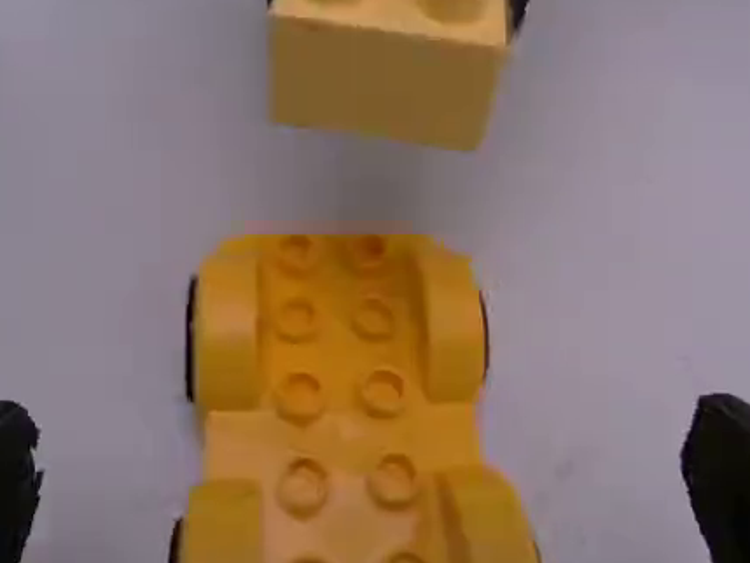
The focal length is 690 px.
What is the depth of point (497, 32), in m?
0.089
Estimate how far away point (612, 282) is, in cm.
17.9
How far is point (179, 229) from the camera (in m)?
0.175
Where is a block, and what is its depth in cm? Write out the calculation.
Pixel: (388, 21)
Opposite edges: (270, 3), (507, 39)
Size in the image = sqrt((507 - 270)**2 + (39 - 3)**2) = 240 px
True size ~ 3.1 cm
Depth = focal length * true size / size in the image = 690 * 3.1 / 240 = 8.9 cm
